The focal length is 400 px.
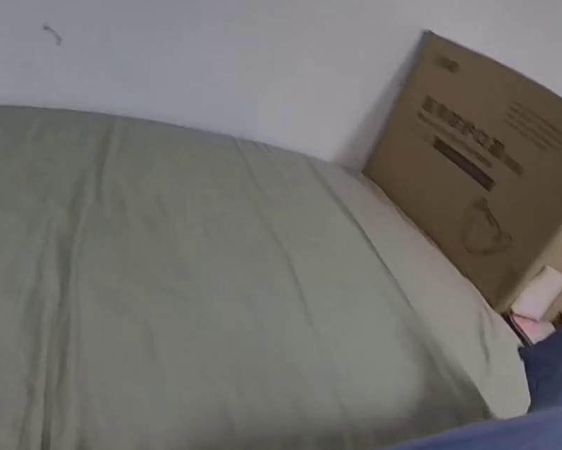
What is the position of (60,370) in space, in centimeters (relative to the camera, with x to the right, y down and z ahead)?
(-16.2, 10.6, 25.1)

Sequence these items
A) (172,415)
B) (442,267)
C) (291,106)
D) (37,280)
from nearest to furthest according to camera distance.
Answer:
(172,415), (37,280), (442,267), (291,106)

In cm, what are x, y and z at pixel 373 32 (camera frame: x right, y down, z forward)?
(28.0, -52.0, 104.1)

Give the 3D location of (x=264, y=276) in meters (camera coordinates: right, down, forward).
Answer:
(-0.019, 0.063, 0.492)

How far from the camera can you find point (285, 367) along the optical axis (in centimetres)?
37.2

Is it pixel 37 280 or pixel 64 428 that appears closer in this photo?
pixel 64 428

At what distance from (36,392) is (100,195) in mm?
322

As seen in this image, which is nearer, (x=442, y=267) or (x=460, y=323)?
(x=460, y=323)

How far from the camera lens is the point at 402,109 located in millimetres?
1184

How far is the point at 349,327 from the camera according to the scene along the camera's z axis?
48.6cm

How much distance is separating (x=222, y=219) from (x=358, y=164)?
79.8 centimetres

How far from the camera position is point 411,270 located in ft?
2.48

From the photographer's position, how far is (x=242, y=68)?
93.3cm

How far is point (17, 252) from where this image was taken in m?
0.34

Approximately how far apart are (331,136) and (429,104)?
0.30 metres

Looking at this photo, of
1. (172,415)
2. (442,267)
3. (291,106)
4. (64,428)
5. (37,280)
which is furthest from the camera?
(291,106)

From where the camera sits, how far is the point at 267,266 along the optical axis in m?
0.52

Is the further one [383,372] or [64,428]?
[383,372]

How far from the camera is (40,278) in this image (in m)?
0.32

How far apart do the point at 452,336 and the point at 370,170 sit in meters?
0.73

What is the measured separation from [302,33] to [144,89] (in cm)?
41.0

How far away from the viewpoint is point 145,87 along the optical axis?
0.84 meters

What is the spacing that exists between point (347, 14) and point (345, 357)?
0.88 m
